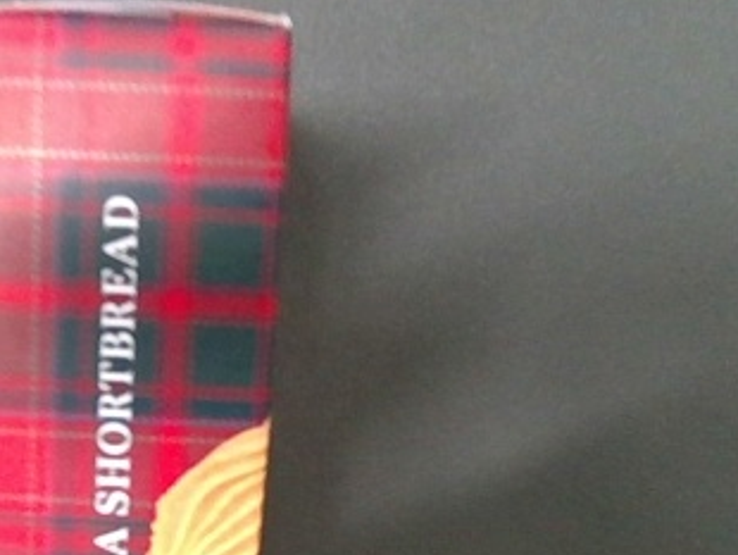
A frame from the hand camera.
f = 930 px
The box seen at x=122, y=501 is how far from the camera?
111 millimeters
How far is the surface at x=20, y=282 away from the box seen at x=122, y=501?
30 millimeters
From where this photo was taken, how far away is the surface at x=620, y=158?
223 millimeters
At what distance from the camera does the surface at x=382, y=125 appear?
215 millimeters
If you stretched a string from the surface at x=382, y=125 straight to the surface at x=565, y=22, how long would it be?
46 millimeters
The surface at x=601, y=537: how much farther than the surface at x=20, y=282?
119 millimeters
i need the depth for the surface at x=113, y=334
111 millimeters
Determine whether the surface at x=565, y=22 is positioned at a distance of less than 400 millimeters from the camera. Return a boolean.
true
